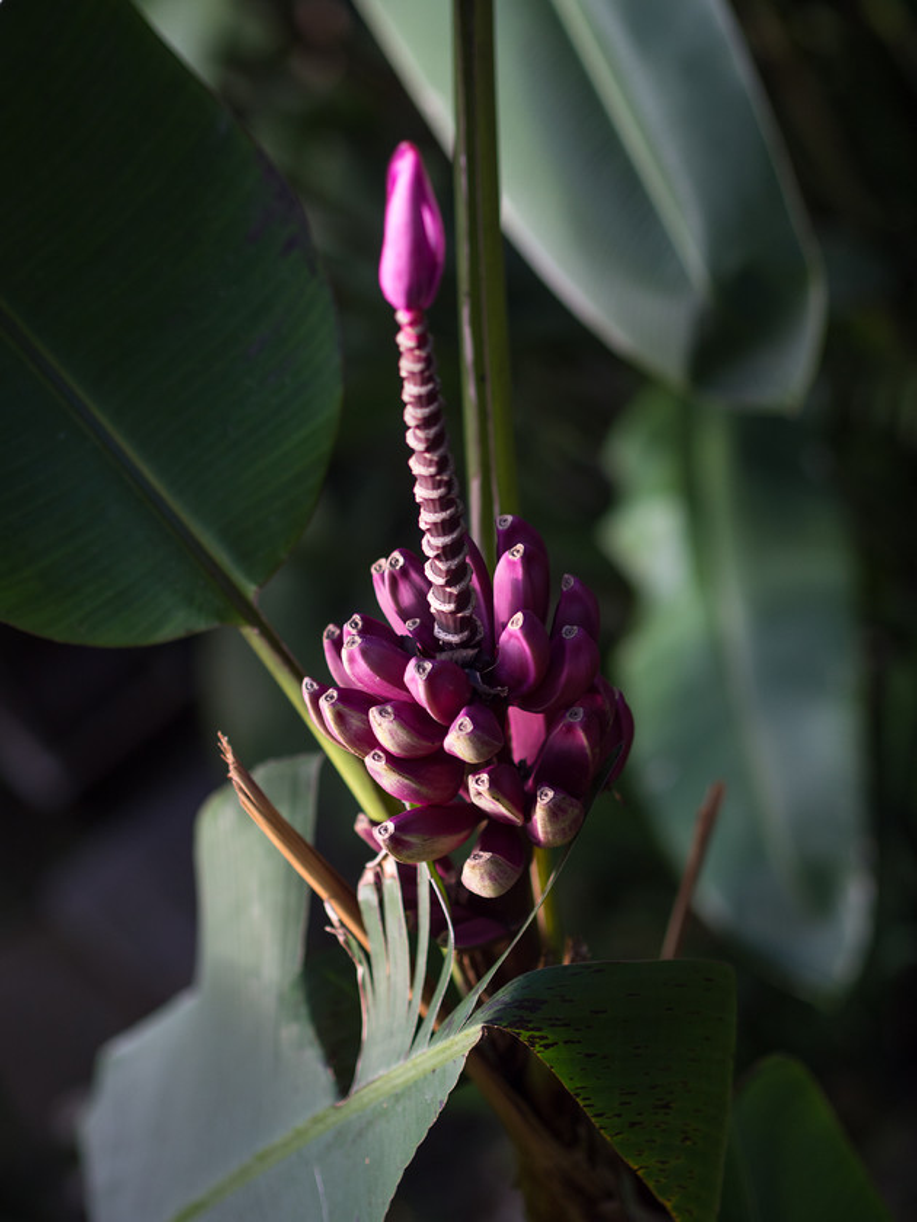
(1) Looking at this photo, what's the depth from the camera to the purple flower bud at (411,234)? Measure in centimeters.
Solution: approx. 60.0 centimeters
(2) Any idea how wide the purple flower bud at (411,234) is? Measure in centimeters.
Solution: approx. 2.5 centimeters
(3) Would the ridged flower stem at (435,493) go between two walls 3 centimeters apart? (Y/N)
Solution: Y
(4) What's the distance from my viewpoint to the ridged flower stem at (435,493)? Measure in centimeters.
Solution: approx. 61.2 centimeters
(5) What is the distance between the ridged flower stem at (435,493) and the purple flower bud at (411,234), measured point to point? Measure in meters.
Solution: approx. 0.107 meters
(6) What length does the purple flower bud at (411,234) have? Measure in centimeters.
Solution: approx. 7.0 centimeters
